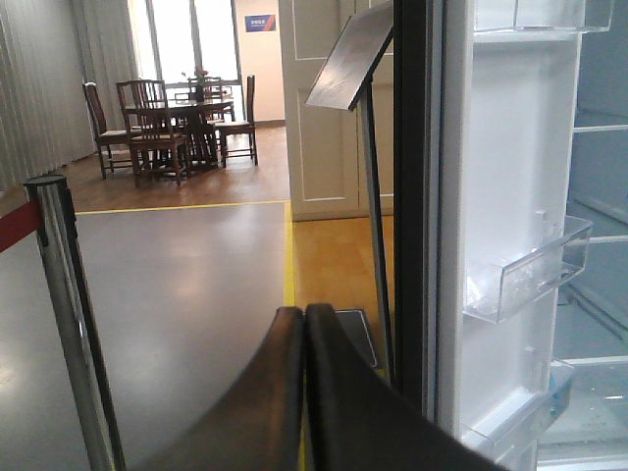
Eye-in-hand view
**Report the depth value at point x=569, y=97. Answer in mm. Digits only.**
750

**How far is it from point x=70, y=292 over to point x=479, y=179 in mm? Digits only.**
668

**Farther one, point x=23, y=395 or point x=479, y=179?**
point x=23, y=395

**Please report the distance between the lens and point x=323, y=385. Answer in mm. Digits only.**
77

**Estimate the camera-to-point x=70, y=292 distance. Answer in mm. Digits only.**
819

